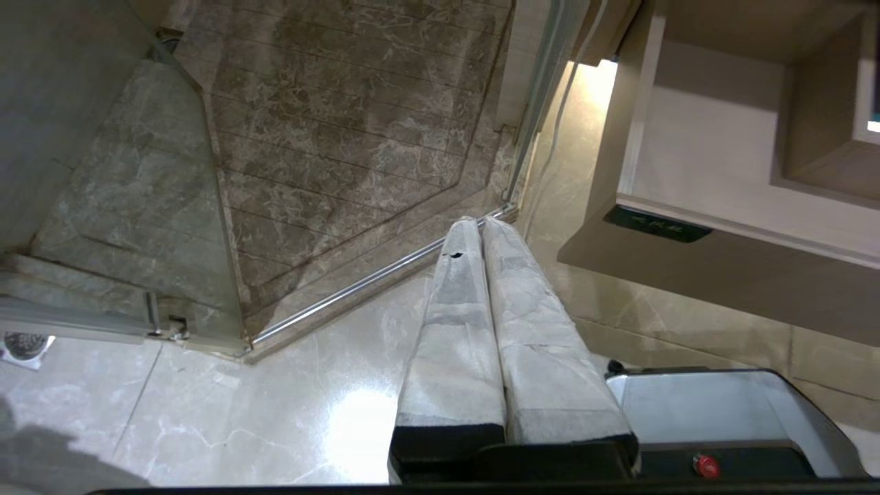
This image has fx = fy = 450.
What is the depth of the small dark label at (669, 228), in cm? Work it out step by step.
Real size ≈ 10.1 cm
Endpoints: (607, 212), (703, 237)
Size in pixels = √((703 − 607)² + (237 − 212)²) = 99 px
Depth = focal length × real size / size in pixels = 450 × 10.1 / 99 = 45.9 cm
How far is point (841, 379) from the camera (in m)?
0.82
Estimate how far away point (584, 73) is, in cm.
97.8
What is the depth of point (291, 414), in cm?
78.1
